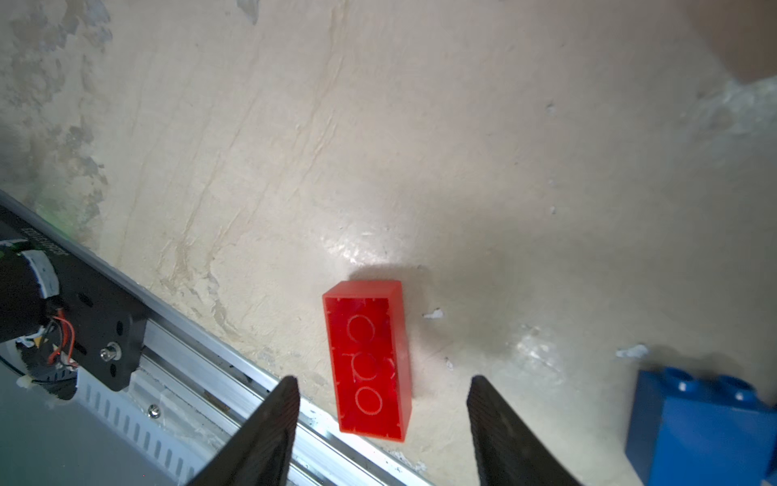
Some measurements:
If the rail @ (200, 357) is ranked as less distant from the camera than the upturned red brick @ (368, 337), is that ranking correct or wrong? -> Wrong
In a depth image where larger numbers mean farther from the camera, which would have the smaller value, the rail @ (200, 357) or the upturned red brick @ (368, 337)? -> The upturned red brick
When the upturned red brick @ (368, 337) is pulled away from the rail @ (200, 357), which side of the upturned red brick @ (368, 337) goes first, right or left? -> Right
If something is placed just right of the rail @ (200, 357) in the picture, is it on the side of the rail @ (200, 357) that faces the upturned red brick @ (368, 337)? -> Yes
